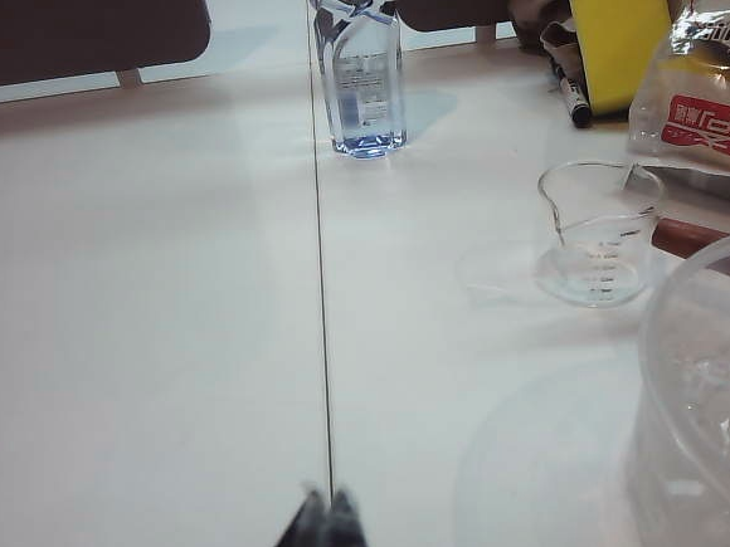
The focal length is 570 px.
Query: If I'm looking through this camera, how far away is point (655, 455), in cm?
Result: ~21.2 cm
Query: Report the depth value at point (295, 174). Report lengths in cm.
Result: ~44.4 cm
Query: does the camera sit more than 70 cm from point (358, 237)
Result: no
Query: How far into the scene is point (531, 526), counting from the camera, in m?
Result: ~0.204 m
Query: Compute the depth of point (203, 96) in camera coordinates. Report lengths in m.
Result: ~0.604 m
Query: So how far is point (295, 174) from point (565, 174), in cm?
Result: ~20.0 cm
